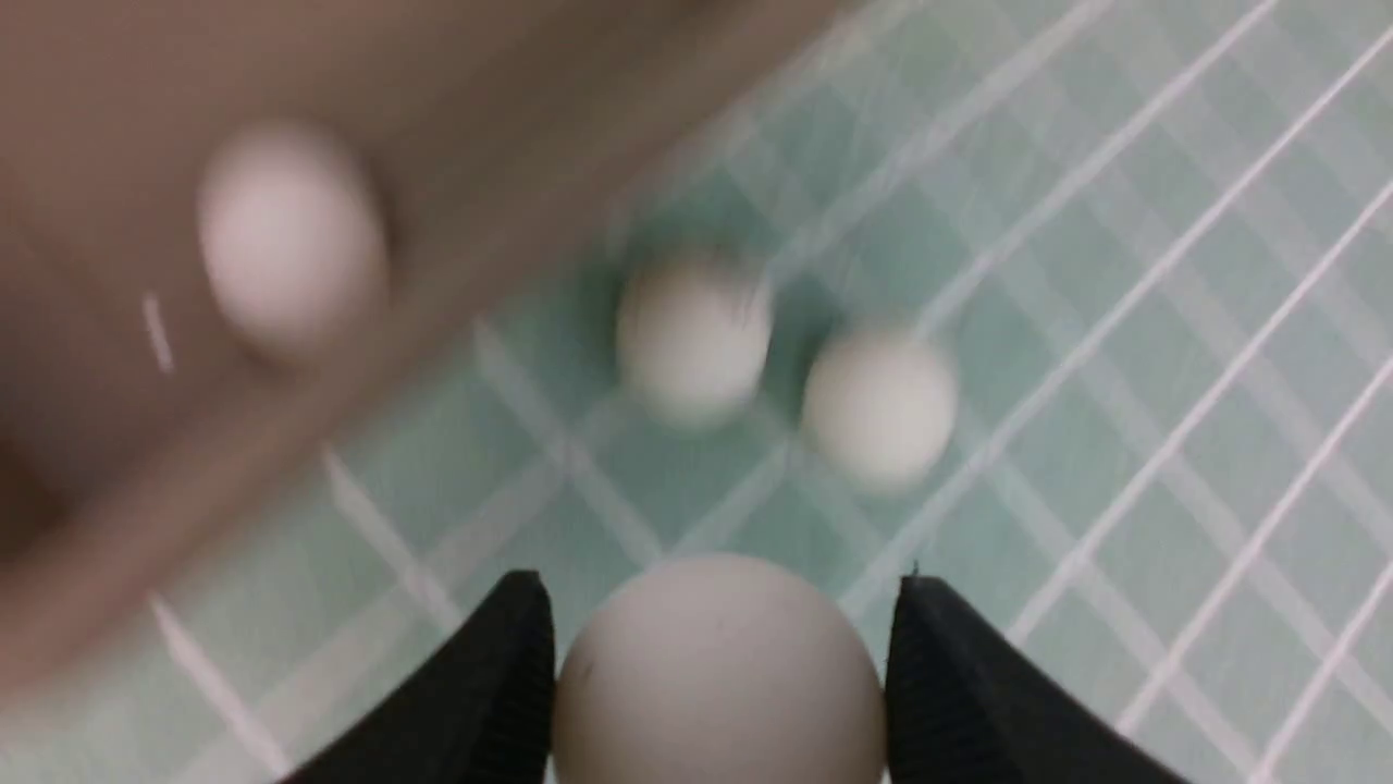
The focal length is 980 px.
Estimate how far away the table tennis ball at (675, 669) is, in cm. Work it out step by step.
Physical size ~ 3.7 cm
Opposite edges: (563, 669), (874, 669)
Size in the image = 874 - 563 = 311 px
Depth = focal length * physical size / size in the image = 980 * 3.7 / 311 = 11.7 cm
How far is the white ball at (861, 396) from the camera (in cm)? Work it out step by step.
Physical size ~ 4.3 cm
Opposite edges: (812, 368), (946, 445)
Size in the image = sqrt((946 - 812)**2 + (445 - 368)**2) = 155 px
Depth = focal length * physical size / size in the image = 980 * 4.3 / 155 = 27.2 cm
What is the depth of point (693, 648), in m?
0.111
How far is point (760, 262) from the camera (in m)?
0.263
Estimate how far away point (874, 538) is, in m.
0.257
